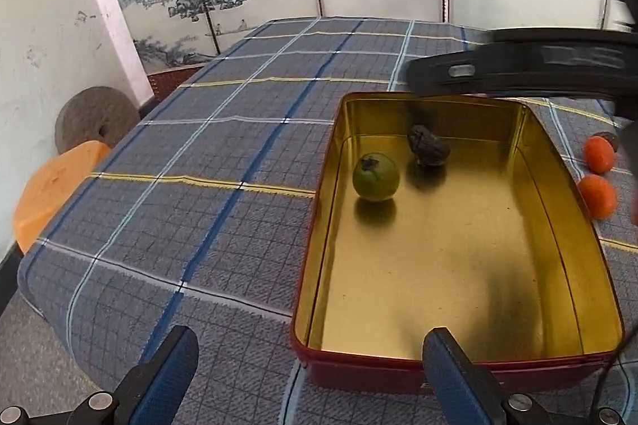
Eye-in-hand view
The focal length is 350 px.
1. If this photo were cropped to just its left half, would most of the round stone disc survive the crop?
yes
2. Should the photographer's focus distance for the round stone disc be set farther or nearer compared with that for the green round fruit at <375, 176>?
farther
3. Which statement about distance from the camera is false: the round stone disc is nearer or the dark wrinkled fruit at <428, 145> is nearer?
the round stone disc is nearer
4. A tool is carried from the round stone disc straight over to the dark wrinkled fruit at <428, 145>. Does it head left or right in the picture?
right
5. If the dark wrinkled fruit at <428, 145> gets towed away from the middle of the image, which side goes last, right or left?
left
